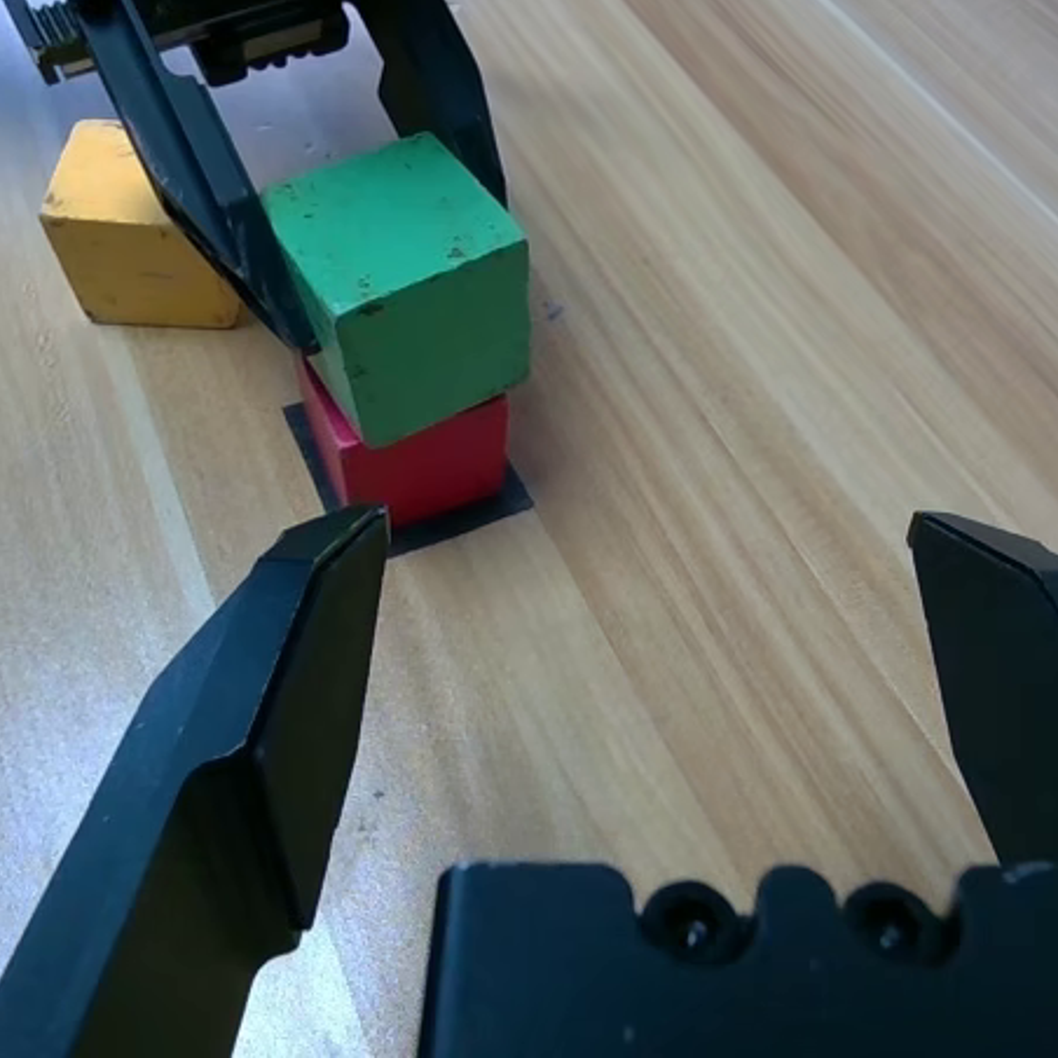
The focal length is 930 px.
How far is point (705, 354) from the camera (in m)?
0.275
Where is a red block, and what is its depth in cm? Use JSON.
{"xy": [448, 466], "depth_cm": 21.9}
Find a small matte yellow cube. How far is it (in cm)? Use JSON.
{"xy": [134, 272], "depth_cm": 24.0}
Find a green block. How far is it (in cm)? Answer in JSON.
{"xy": [406, 256], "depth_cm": 17.0}
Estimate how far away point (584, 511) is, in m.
0.241
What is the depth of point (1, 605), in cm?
21.1
